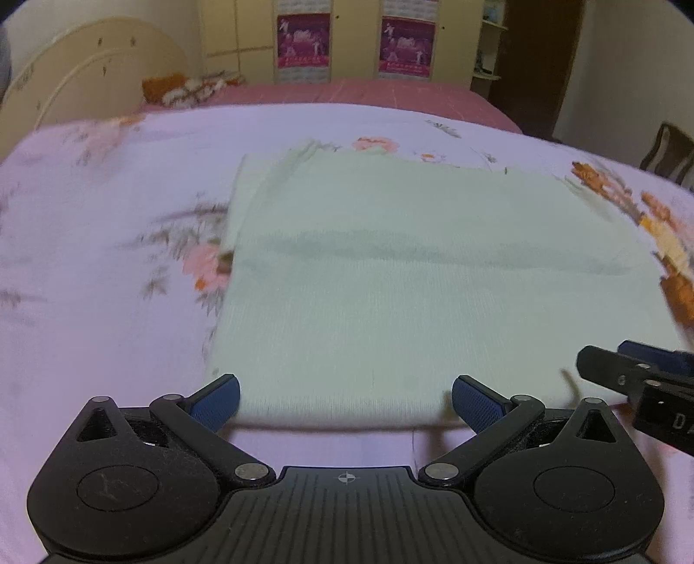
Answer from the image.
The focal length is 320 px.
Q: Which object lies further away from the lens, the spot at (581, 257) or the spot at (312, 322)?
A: The spot at (581, 257)
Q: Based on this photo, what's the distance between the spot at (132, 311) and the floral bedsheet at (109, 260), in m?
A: 0.079 m
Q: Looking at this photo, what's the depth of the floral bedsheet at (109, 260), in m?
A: 0.239 m
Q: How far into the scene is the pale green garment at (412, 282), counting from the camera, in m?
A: 0.233 m
